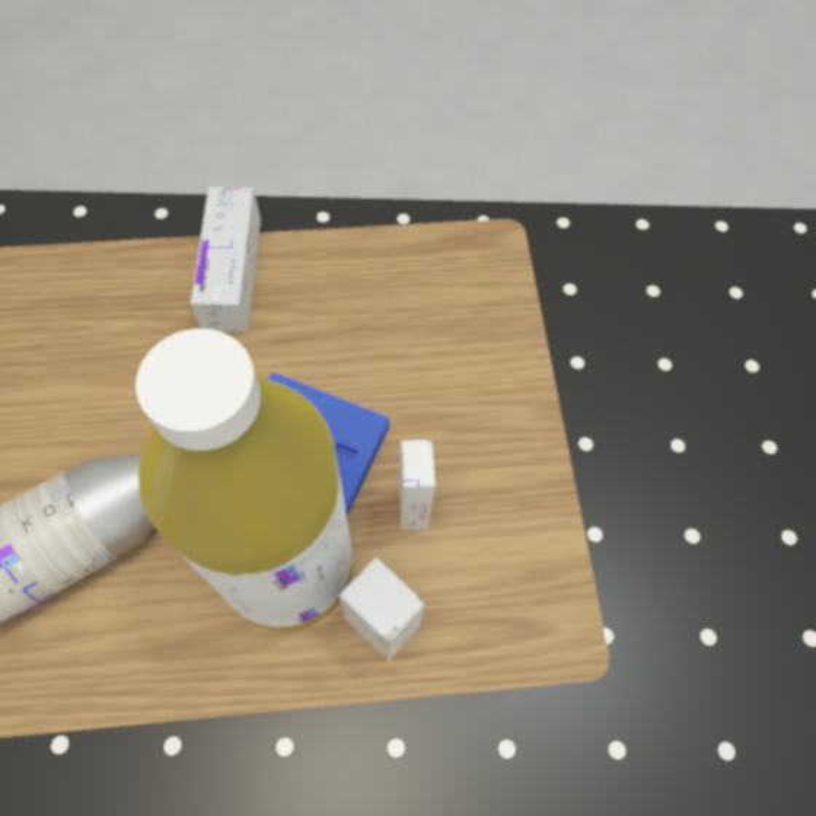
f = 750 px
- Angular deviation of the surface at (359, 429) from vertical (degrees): 90°
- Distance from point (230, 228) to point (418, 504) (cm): 20.1cm
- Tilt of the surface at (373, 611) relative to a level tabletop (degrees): 0°
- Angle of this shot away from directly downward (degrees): 26°
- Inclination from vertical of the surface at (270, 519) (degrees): 26°
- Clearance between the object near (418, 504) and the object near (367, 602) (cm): 3.1cm
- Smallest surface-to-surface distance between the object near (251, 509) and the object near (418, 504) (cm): 2.7cm
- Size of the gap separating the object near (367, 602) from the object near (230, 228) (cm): 16.7cm
